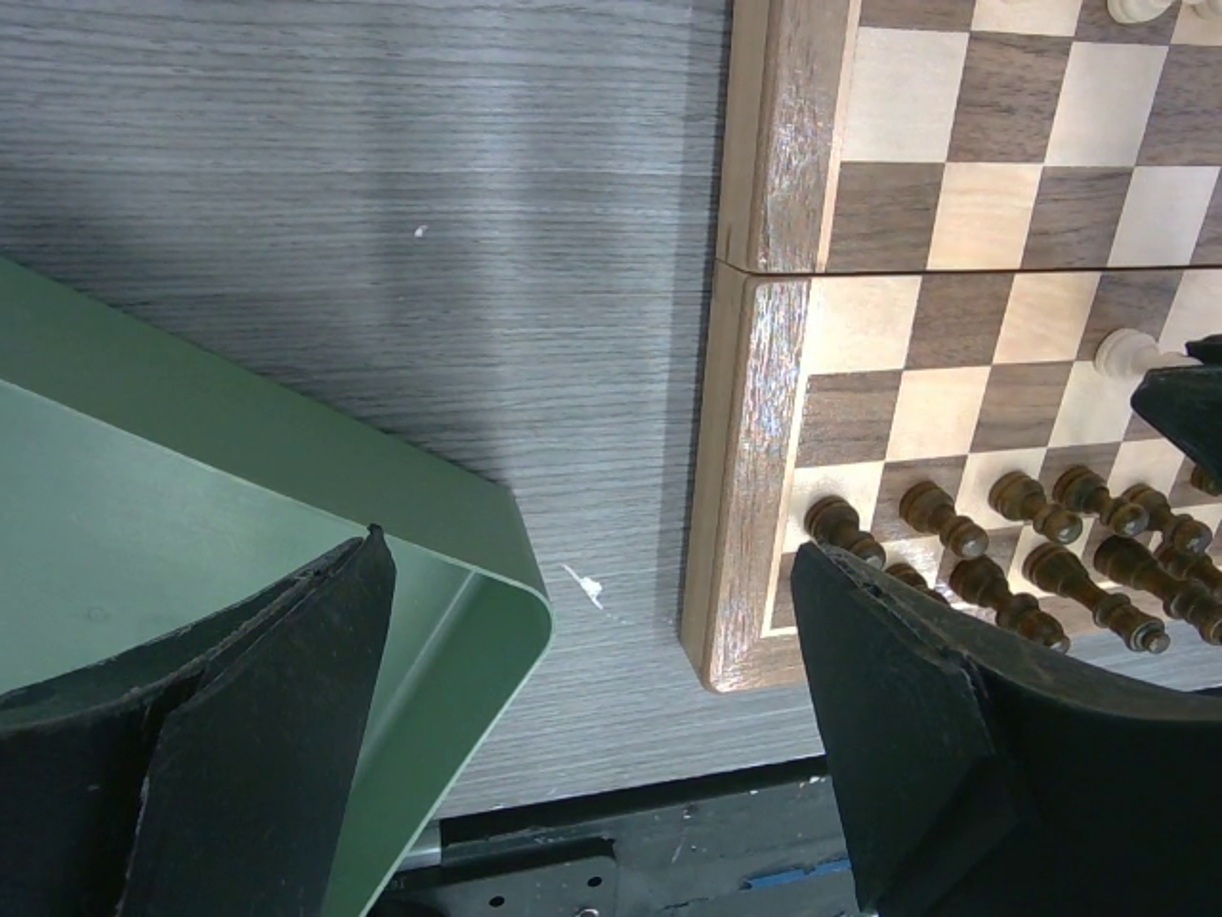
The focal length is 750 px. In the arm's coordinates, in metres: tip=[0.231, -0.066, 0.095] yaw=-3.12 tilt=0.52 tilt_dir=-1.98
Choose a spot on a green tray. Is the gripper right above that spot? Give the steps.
Green tray: at (172, 478)
Going straight down, the gripper lands at: (532, 415)
Gap right in the picture ≈ -0.101 m
Gap up in the picture ≈ -0.010 m
Picture right, in the arm's axes = (cos(yaw), sin(yaw)) = (cos(-3.12), sin(-3.12)) = (-1.000, -0.022)
Picture up, in the arm's axes = (-sin(yaw), cos(yaw)) = (0.022, -1.000)
Move = gap right * picture right + gap up * picture up = -0.101 * (-1.000, -0.022) + (-0.010) * (0.022, -1.000) = (0.101, 0.012) m
Target = tip + move = (0.231, -0.066) + (0.101, 0.012) = (0.332, -0.054) m
Distance to move = sqrt(0.101^2 + 0.012^2) = 0.102 m
Lined up (within 0.02 m)? 0.102 >= 0.02, so no
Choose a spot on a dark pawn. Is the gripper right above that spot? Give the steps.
Dark pawn: at (1051, 564)
Going straight down, the gripper lands at: (532, 415)
Gap right in the picture ≈ 0.175 m
Gap up in the picture ≈ -0.059 m
Picture right, in the arm's axes = (cos(yaw), sin(yaw)) = (cos(-3.12), sin(-3.12)) = (-1.000, -0.022)
Picture up, in the arm's axes = (-sin(yaw), cos(yaw)) = (0.022, -1.000)
Move = gap right * picture right + gap up * picture up = 0.175 * (-1.000, -0.022) + (-0.059) * (0.022, -1.000) = (-0.176, 0.055) m
Target = tip + move = (0.231, -0.066) + (-0.176, 0.055) = (0.055, -0.011) m
Distance to move = sqrt((-0.176)^2 + 0.055^2) = 0.184 m
Lined up (within 0.02 m)? 0.184 >= 0.02, so no
